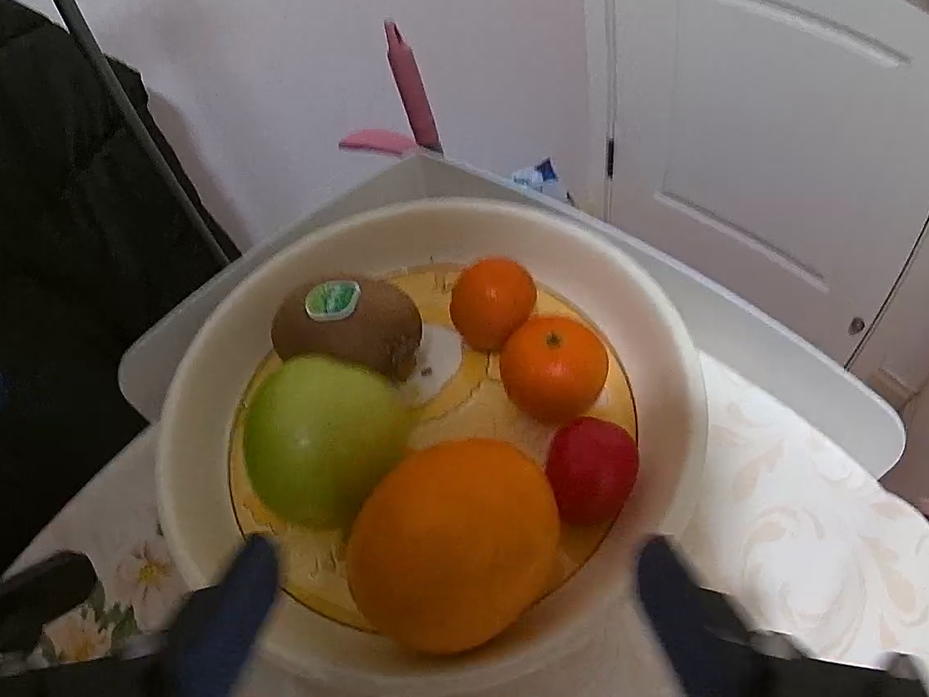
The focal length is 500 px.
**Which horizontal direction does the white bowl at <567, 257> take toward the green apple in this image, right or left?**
left

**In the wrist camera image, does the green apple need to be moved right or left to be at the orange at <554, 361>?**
right

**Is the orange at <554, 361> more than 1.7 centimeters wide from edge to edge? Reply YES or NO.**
YES

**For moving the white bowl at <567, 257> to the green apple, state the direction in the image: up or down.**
down

